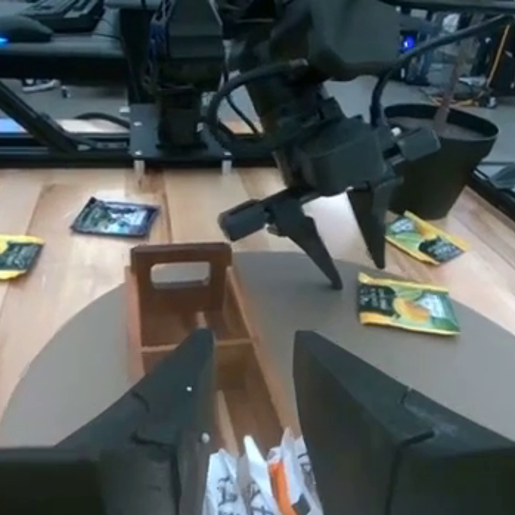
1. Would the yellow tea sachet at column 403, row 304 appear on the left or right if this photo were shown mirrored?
left
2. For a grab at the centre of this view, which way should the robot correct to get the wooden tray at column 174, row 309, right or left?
left
